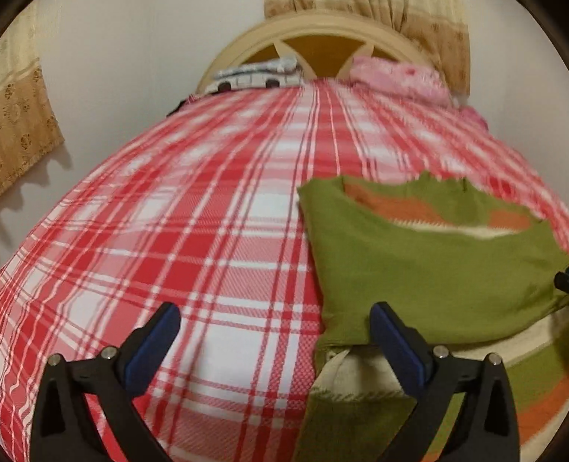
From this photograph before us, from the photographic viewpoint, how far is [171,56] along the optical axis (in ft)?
3.95

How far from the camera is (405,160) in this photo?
0.33 metres

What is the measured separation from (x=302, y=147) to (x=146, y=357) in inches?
14.05

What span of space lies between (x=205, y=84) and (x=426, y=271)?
1.76 m

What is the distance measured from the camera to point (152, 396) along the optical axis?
0.341 feet

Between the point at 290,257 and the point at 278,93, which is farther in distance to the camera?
the point at 278,93

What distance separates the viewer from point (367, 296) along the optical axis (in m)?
0.13

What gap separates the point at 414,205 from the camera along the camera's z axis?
9.03 inches

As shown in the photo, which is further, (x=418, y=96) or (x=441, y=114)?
(x=418, y=96)

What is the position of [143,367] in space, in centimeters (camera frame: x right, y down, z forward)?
(-5.3, 5.2, 6.3)

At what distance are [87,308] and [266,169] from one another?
10.90 inches

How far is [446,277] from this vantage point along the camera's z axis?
0.14m

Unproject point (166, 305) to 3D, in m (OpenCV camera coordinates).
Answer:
(-0.059, 0.037, 0.098)

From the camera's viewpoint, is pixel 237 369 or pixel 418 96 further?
pixel 418 96

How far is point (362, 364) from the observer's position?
11.6cm

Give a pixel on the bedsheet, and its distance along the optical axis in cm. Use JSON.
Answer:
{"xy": [168, 227], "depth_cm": 23.2}

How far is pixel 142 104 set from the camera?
4.565 ft

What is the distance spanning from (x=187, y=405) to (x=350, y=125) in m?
0.55

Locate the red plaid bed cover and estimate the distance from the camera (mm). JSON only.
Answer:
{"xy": [191, 223], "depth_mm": 233}
